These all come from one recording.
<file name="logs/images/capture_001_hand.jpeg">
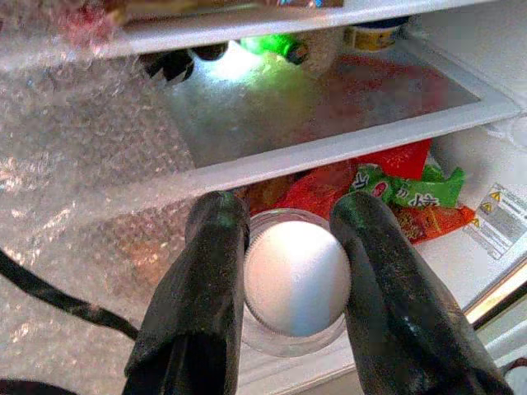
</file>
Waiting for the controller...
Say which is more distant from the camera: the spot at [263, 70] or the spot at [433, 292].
The spot at [263, 70]
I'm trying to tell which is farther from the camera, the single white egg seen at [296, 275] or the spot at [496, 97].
The spot at [496, 97]
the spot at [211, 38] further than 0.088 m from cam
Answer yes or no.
Yes
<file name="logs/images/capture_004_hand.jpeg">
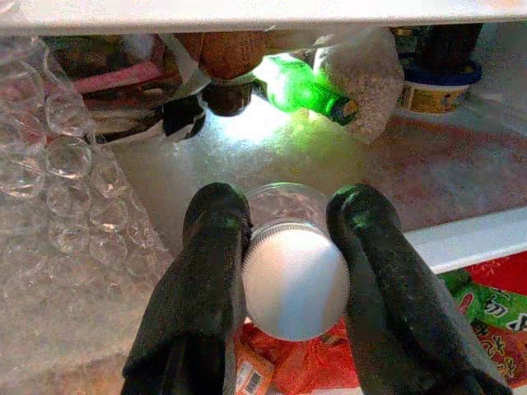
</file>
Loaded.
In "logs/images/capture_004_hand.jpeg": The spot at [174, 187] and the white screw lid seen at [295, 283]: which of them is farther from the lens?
The spot at [174, 187]
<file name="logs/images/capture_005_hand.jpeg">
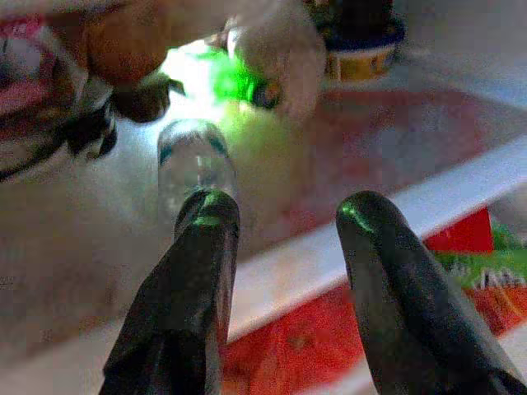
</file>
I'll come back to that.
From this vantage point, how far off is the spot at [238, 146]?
Approx. 0.305 m
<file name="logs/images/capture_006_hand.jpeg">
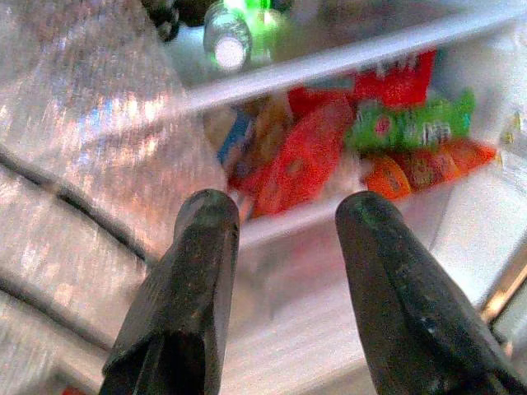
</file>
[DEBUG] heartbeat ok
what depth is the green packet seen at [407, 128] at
Approx. 0.491 m
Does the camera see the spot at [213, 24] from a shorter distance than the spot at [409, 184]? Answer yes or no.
Yes
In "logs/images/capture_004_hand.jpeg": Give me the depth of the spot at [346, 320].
Approx. 0.084 m
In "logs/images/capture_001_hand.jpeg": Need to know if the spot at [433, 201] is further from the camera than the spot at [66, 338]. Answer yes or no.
Yes
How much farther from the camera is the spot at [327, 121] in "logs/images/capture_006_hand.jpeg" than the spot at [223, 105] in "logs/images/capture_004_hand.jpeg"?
0.091 m
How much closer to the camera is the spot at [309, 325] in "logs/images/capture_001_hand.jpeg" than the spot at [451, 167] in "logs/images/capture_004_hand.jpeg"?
0.248 m
